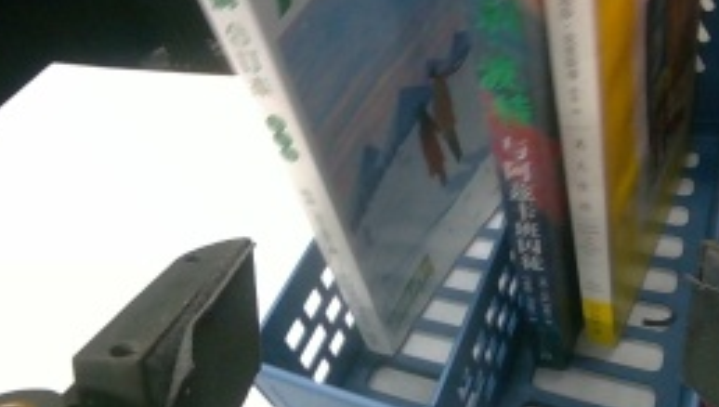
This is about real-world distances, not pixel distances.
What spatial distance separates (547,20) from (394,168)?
0.123 metres

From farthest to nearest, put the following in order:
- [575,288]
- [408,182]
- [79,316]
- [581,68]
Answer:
1. [79,316]
2. [408,182]
3. [575,288]
4. [581,68]

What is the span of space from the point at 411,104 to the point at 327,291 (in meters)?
0.098

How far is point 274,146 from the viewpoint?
8.95 inches

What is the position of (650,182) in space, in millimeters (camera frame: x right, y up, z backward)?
(137, 10, -273)

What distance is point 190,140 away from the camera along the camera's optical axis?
0.521 meters

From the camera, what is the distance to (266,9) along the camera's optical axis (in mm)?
194

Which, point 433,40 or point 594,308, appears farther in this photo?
point 433,40

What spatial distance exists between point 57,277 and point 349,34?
323 mm

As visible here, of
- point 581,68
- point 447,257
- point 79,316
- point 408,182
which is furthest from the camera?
point 79,316

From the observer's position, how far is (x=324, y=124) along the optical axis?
0.756 ft

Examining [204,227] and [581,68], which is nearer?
[581,68]

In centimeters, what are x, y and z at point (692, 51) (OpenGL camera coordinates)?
(16.8, 7.7, -29.4)

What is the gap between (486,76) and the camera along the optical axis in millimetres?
179

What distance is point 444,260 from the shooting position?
344 mm

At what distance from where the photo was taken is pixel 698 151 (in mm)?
354

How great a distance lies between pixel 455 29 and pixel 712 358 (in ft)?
0.857

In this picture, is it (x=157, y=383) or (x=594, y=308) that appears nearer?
(x=157, y=383)

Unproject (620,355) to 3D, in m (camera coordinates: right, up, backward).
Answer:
(0.129, -0.075, -0.287)

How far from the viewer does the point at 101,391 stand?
0.068 metres

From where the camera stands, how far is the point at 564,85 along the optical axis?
190 mm

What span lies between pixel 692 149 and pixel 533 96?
232mm

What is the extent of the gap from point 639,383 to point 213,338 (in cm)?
25.4
